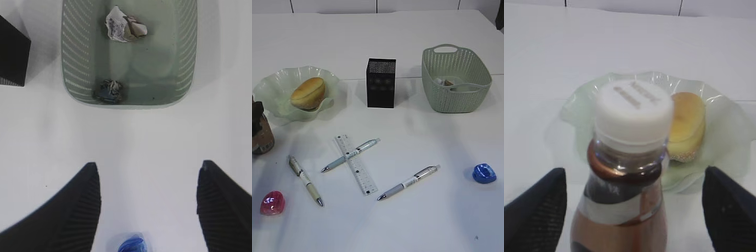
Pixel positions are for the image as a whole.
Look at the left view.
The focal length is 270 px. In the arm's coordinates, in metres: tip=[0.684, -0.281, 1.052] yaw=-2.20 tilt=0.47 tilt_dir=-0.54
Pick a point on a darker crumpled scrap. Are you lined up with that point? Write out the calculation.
Darker crumpled scrap: pixel (108, 91)
Spot straight below the gripper: (152, 137)
Error right in the picture: about -0.060 m
Error up in the picture: about 0.065 m
Picture right, in the arm's axes = (cos(yaw), sin(yaw)) = (cos(-2.20), sin(-2.20)) = (-0.589, -0.808)
Picture up, in the arm's axes = (-sin(yaw), cos(yaw)) = (0.808, -0.589)
Move = error right * picture right + error up * picture up = -0.060 * (-0.589, -0.808) + 0.065 * (0.808, -0.589) = (0.088, 0.010) m
New position = tip + move = (0.684, -0.281) + (0.088, 0.010) = (0.772, -0.271) m
Length of the move = sqrt(0.088^2 + 0.010^2) = 0.089 m
Lined up (within 0.02 m)? 0.089 >= 0.02, so no
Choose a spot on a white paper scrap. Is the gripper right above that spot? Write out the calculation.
White paper scrap: pixel (125, 24)
Spot straight below the gripper: (152, 137)
Error right in the picture: about -0.035 m
Error up in the picture: about 0.159 m
Picture right, in the arm's axes = (cos(yaw), sin(yaw)) = (cos(-2.20), sin(-2.20)) = (-0.589, -0.808)
Picture up, in the arm's axes = (-sin(yaw), cos(yaw)) = (0.808, -0.589)
Move = error right * picture right + error up * picture up = -0.035 * (-0.589, -0.808) + 0.159 * (0.808, -0.589) = (0.149, -0.065) m
New position = tip + move = (0.684, -0.281) + (0.149, -0.065) = (0.833, -0.346) m
Length of the move = sqrt(0.149^2 + (-0.065)^2) = 0.163 m
Lined up (within 0.02 m)? 0.163 >= 0.02, so no
